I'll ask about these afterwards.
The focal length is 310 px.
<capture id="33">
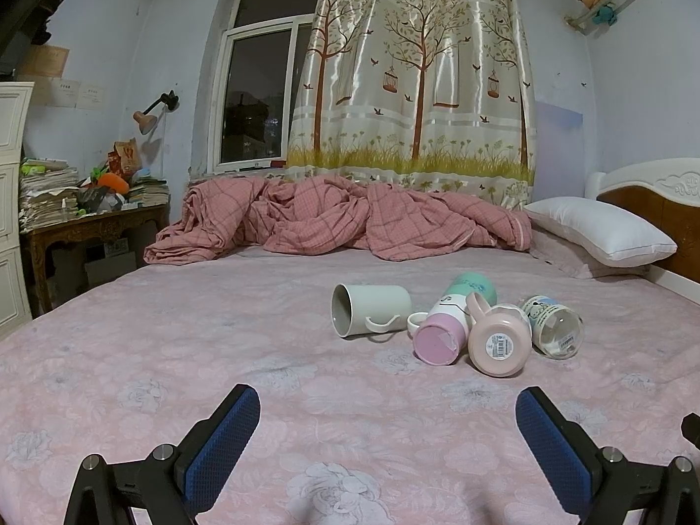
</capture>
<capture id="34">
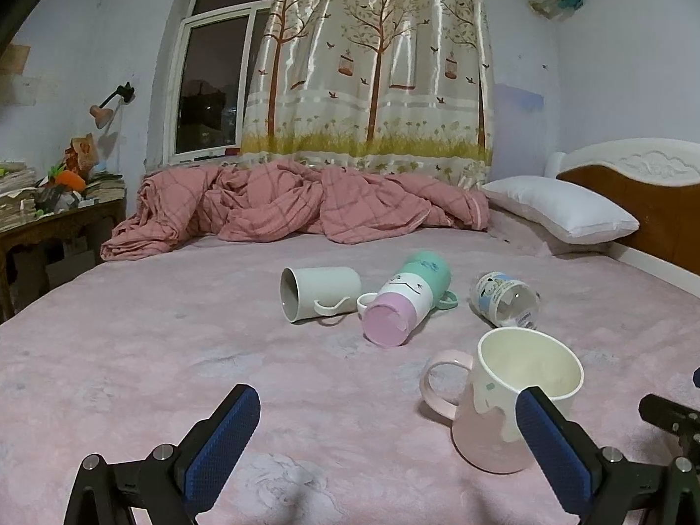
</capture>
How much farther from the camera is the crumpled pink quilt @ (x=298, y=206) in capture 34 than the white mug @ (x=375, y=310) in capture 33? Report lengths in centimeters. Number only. 56.9
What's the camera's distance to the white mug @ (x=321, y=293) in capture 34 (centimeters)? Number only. 43.2
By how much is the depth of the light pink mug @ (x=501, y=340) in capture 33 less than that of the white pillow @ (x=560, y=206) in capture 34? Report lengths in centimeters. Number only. 51.8
